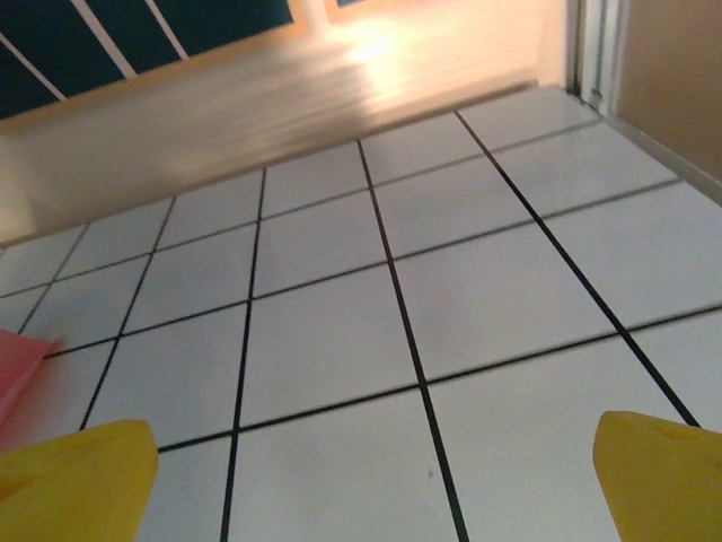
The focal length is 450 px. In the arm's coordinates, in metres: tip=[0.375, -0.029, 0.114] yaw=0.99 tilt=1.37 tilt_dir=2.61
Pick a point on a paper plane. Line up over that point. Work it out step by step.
Paper plane: at (17, 374)
Going straight down, the gripper lands: below the image
Error right in the image ≈ -0.259 m
Error up in the image ≈ 0.136 m
Image right, in the arm's axes = (cos(yaw), sin(yaw)) = (cos(0.99), sin(0.99)) = (0.549, 0.836)
Image up, in the arm's axes = (-sin(yaw), cos(yaw)) = (-0.836, 0.549)
Move = error right · image right + error up · image up = -0.259 · (0.549, 0.836) + 0.136 · (-0.836, 0.549) = (-0.256, -0.142) m
Goal = tip + move = (0.375, -0.029) + (-0.256, -0.142) = (0.119, -0.171) m
Distance to move = √((-0.256)² + (-0.142)²) = 0.293 m
Already lined up (within 0.02 m)? 0.293 ≥ 0.02, so no
